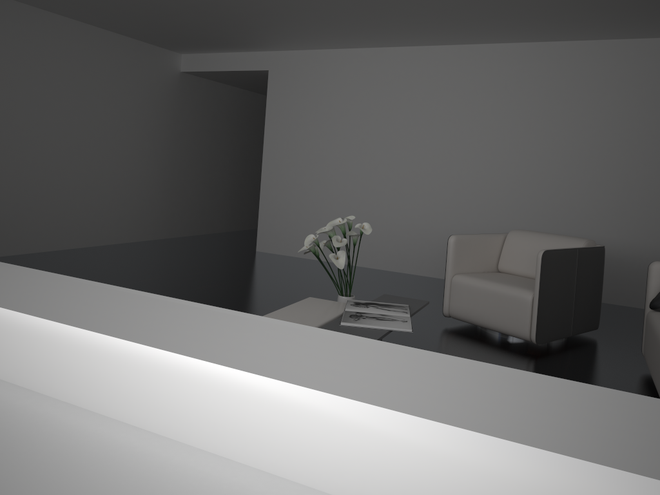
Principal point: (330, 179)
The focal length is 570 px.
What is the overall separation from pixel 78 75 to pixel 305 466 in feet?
21.7

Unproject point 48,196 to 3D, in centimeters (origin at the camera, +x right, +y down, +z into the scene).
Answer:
(-297, 18, 599)

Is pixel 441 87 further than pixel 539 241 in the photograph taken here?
Yes

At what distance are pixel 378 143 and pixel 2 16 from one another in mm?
3975

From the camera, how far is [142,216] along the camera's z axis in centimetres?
724

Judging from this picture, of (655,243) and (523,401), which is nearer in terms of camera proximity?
(523,401)

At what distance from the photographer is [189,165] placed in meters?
7.98

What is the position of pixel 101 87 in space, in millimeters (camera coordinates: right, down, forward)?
(-2621, -1056, 6511)

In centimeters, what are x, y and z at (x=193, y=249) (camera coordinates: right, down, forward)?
(-165, 85, 686)

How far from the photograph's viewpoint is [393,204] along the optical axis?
632 cm

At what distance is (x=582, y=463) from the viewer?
282 mm

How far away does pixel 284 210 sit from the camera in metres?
6.93

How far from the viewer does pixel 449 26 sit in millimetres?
5345

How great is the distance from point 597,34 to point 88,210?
5.63m

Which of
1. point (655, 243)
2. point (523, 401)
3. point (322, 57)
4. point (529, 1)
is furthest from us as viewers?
point (322, 57)

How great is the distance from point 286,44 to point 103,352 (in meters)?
6.44

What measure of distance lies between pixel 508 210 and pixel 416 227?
0.99 m

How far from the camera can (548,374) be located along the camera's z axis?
10.6ft

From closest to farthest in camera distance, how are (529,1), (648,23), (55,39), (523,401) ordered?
1. (523,401)
2. (529,1)
3. (648,23)
4. (55,39)

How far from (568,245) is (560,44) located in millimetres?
2391

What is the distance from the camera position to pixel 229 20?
571cm

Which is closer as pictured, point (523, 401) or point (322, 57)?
point (523, 401)

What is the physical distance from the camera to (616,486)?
0.90 ft
